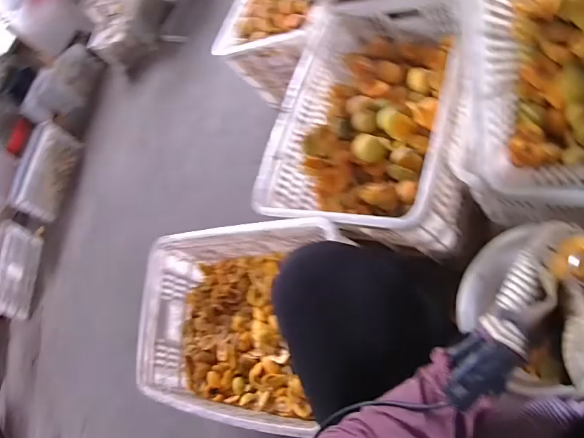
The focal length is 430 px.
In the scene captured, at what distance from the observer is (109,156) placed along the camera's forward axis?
6.670ft

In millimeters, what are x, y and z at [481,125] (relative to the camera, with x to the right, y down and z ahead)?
(231, -115, 485)

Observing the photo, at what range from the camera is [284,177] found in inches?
34.31

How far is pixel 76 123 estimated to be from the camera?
2469mm

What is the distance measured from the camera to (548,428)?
37.0cm

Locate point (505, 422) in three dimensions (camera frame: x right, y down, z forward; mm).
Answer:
(213, 234, 397)

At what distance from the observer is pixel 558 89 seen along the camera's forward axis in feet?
1.784

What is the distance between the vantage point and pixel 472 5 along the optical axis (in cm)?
43.6

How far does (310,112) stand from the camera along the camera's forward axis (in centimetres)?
91.3

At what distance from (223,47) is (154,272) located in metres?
0.617

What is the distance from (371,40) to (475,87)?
21.55 inches

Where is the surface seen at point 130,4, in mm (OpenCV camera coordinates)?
(-1197, -1322, 2503)

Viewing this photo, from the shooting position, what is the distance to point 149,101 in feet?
6.619

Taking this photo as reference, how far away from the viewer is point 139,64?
217.2cm
